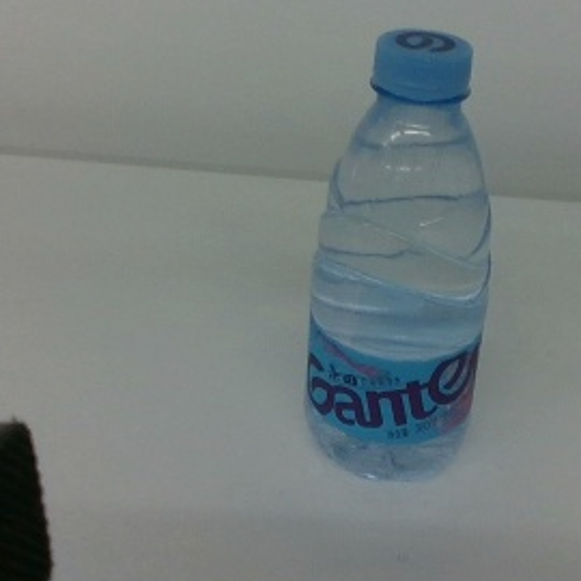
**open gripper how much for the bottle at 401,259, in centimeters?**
6

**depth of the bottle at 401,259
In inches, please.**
13

